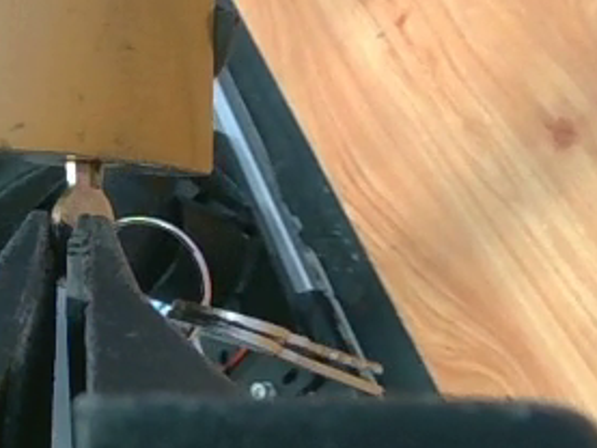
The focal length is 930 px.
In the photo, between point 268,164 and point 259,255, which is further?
point 268,164

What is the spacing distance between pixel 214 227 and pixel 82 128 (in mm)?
390

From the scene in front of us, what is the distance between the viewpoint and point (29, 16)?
0.132 meters

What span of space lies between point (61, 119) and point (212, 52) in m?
0.044

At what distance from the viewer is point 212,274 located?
0.526 meters

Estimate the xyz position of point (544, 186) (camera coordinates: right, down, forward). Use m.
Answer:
(0.109, -0.019, 0.454)

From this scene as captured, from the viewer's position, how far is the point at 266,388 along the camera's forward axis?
52.4 centimetres

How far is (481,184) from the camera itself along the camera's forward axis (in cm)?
47.7

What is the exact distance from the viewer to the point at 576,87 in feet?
1.501

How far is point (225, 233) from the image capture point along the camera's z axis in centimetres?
53.5

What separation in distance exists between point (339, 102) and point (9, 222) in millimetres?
362

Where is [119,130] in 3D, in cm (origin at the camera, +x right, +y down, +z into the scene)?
(-2.9, -1.5, 14.6)

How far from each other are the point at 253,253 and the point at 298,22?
162 millimetres

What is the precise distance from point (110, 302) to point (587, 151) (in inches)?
14.69

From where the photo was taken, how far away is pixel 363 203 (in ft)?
1.721

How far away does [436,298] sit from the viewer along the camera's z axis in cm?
47.6

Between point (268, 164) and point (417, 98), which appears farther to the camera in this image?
point (268, 164)

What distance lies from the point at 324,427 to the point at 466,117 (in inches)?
18.55

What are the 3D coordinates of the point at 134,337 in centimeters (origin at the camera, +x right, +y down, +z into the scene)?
(-1.7, 1.1, 9.5)

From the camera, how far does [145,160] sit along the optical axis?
0.496ft
